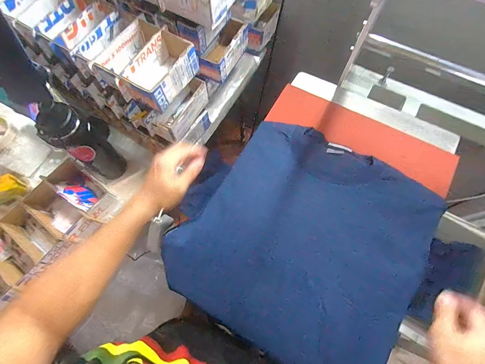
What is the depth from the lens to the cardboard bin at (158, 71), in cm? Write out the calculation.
Edges: (187, 40), (136, 101)
Actual size across the view ~ 17.9 cm
Size in pixels = sqrt((187 - 136)**2 + (101 - 40)**2) = 80 px
Focal length ~ 260 px
Distance from the camera = focal length * actual size / size in pixels = 260 * 17.9 / 80 = 58.2 cm
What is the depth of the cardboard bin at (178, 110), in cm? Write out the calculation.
Edges: (204, 81), (160, 137)
Actual size across the view ~ 17.6 cm
Size in pixels = sqrt((204 - 160)**2 + (137 - 81)**2) = 71 px
Distance from the camera = focal length * actual size / size in pixels = 260 * 17.6 / 71 = 64.5 cm
